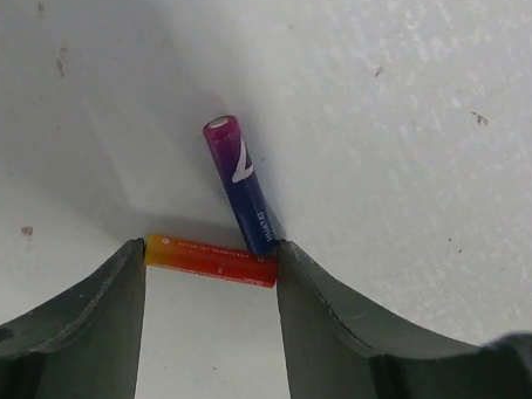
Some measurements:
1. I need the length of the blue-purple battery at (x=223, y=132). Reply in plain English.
Lengthwise, the blue-purple battery at (x=223, y=132) comes in at around 4.5 centimetres.
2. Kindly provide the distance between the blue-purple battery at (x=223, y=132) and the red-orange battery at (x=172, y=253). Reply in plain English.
The straight-line distance between the blue-purple battery at (x=223, y=132) and the red-orange battery at (x=172, y=253) is 4.4 centimetres.
